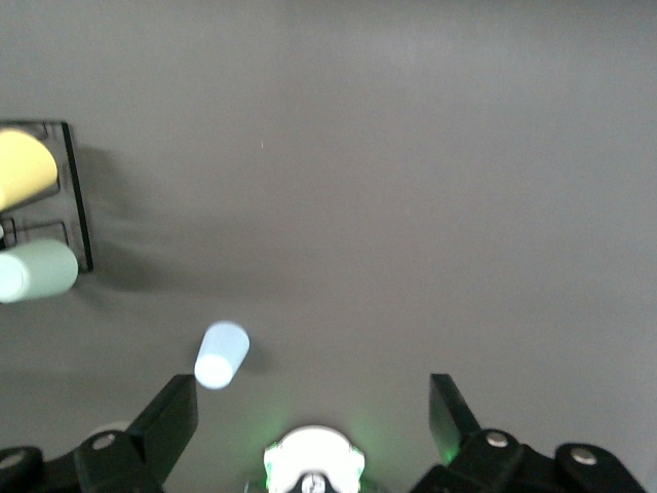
**Question:** Tell me if pixel <27, 262> is nearer to the camera than 0.2 m. Yes or no?
**Answer:** no

**Question:** Tell me if pixel <74, 476> is nearer to the camera than 0.05 m. Yes or no?
**Answer:** no

**Question:** Tell me if pixel <451, 16> is nearer to the camera than 1.2 m. Yes or no?
**Answer:** yes

**Question:** Tell me if pixel <179, 314> is nearer to the camera than 0.3 m. Yes or no?
**Answer:** no

**Question:** Tell me if pixel <420, 403> is nearer to the camera than 1.4 m. Yes or no?
**Answer:** yes

**Question:** Tell me if pixel <168, 167> is nearer to the camera than 0.3 m. Yes or no?
**Answer:** no

